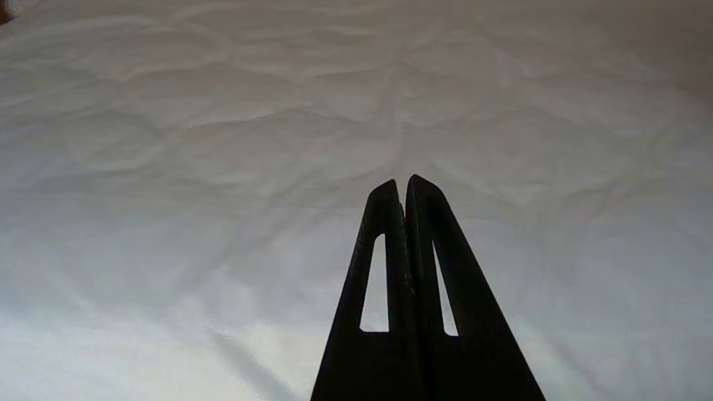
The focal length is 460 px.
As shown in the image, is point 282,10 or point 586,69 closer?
point 586,69

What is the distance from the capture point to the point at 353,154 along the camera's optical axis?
1.802ft

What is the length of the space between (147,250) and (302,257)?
15.8 cm

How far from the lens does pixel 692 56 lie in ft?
2.35

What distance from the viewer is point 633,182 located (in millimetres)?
500

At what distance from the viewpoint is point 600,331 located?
0.39m

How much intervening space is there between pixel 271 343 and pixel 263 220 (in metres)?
0.13

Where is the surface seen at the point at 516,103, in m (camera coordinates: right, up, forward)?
(0.222, 0.134, 0.630)

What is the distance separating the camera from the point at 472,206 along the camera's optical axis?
1.568ft

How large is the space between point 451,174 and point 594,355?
0.23 meters

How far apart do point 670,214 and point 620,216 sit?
5.4cm

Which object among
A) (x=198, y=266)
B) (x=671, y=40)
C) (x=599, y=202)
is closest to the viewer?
(x=198, y=266)

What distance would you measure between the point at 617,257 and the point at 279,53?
592mm

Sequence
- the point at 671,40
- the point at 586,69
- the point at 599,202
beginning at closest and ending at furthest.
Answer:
the point at 599,202 → the point at 586,69 → the point at 671,40

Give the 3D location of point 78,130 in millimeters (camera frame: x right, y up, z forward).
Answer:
(-372, 93, 610)

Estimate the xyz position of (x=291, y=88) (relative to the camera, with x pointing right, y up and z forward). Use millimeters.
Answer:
(-96, 166, 681)

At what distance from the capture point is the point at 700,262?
0.42 meters

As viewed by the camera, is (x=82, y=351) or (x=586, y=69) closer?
(x=82, y=351)

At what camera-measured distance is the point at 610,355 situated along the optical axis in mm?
392

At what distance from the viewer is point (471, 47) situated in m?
0.77

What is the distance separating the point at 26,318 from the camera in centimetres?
42.4

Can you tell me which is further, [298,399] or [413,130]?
[413,130]

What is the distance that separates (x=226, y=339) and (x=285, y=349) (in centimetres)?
5.6
